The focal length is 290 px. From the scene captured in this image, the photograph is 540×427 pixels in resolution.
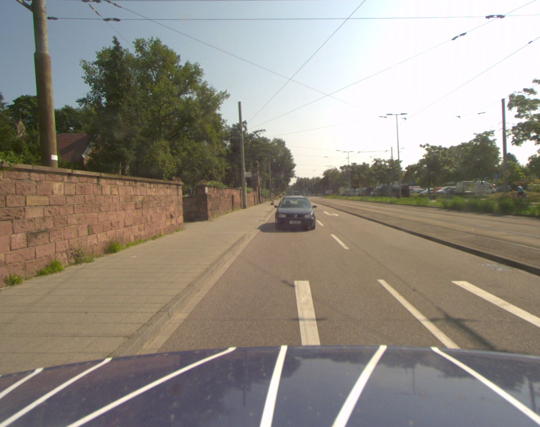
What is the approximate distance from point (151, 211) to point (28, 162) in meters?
20.7

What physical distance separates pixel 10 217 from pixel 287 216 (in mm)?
8895

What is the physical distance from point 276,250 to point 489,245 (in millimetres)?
6187

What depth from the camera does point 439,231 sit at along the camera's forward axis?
1121 centimetres

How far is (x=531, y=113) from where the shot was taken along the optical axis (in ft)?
72.3

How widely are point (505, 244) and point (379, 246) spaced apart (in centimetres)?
351

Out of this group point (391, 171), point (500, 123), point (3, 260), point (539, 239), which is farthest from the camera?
point (391, 171)

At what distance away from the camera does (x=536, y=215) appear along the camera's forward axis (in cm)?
1317

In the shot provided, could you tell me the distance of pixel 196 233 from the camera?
1218cm

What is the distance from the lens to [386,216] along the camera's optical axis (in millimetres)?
18298

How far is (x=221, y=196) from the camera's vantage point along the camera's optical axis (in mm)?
20737

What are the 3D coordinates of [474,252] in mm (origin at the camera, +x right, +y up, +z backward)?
(5360, -1013, -7441)

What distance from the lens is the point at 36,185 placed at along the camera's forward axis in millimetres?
5453

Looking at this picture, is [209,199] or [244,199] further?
[244,199]

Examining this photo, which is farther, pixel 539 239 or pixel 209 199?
pixel 209 199

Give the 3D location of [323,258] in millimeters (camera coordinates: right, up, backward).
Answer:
(1400, -1152, -7600)

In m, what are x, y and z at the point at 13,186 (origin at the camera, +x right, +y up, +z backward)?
(-4.19, 0.46, -5.02)

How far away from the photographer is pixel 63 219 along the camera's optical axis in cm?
605

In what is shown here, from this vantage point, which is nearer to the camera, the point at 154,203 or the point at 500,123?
the point at 154,203

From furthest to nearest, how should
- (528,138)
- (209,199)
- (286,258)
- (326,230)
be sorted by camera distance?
(528,138), (209,199), (326,230), (286,258)

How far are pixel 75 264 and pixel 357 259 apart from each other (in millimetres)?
6329

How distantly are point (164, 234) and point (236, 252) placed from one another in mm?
3637

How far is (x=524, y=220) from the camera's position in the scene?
12864 millimetres
